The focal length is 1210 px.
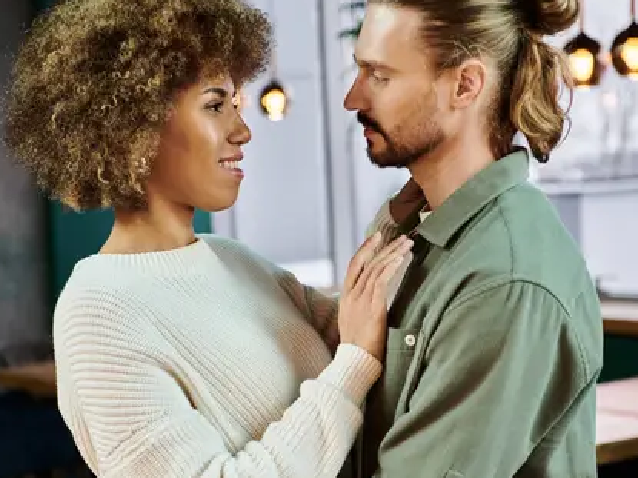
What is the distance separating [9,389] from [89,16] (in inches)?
155

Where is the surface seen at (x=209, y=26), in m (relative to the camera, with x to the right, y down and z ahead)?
(-0.15, -0.30, 1.72)

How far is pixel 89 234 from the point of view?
6582 millimetres

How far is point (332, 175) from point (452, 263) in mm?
5611

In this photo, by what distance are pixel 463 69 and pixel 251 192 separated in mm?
6249

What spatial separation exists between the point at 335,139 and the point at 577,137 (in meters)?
1.72

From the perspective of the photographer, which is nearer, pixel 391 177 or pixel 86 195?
pixel 86 195

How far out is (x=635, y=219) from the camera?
18.4ft

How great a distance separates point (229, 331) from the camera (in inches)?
66.0

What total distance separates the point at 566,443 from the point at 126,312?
0.61 metres

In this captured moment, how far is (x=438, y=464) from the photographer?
4.81 ft

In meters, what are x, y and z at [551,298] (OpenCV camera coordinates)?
(0.29, 0.07, 1.50)

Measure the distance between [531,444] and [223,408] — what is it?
0.41 meters

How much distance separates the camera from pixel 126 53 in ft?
5.38

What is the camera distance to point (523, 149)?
68.6 inches

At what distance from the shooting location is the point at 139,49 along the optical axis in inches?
64.8

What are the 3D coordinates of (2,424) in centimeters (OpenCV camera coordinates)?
(-122, 72, 470)

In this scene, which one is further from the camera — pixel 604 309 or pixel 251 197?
pixel 251 197

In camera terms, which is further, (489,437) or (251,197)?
(251,197)

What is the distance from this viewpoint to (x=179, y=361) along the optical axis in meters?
1.59

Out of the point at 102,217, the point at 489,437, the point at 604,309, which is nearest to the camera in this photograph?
the point at 489,437

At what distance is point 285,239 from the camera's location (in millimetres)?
7802

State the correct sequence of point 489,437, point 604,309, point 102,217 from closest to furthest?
1. point 489,437
2. point 604,309
3. point 102,217
